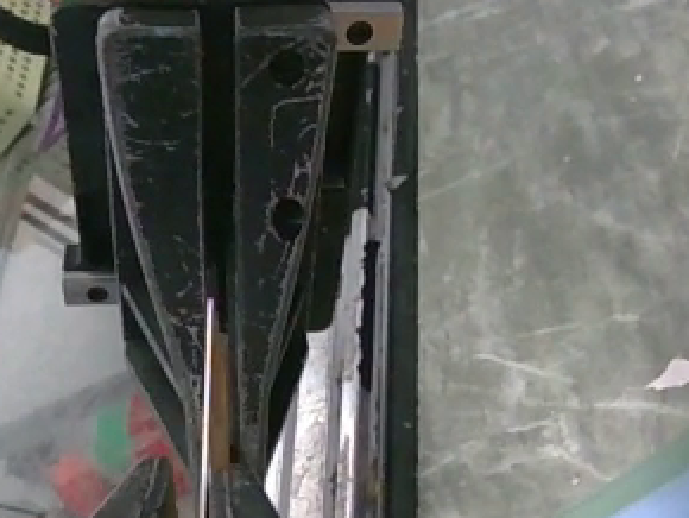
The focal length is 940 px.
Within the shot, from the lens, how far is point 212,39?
20.6 centimetres

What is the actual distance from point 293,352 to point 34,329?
0.606 metres

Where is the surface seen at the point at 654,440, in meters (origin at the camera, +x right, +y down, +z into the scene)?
(0.108, 0.064, 0.337)

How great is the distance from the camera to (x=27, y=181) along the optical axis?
941mm

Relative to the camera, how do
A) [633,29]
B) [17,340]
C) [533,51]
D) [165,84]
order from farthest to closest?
1. [17,340]
2. [533,51]
3. [633,29]
4. [165,84]

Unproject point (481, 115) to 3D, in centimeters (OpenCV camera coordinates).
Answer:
(6.7, -7.1, 49.4)

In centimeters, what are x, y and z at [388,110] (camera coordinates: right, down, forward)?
(2.3, -8.3, 55.3)

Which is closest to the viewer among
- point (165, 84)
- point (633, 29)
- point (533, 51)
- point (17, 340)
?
point (165, 84)

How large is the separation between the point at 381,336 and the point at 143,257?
266 millimetres

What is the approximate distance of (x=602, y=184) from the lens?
1.365ft

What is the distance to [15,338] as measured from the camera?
0.783 metres

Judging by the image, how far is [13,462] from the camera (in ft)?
2.207

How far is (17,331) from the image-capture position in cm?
78.4

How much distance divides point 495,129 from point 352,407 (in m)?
0.155

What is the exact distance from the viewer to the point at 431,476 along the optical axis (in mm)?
395

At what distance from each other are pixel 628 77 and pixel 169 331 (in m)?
0.301

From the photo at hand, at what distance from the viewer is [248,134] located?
204 millimetres

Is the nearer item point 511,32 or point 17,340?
point 511,32

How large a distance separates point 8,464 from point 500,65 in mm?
454

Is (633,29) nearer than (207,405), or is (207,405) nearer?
(207,405)

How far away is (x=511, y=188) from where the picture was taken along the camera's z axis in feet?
1.482

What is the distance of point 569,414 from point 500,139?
6.32 inches

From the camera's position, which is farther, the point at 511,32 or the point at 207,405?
the point at 511,32
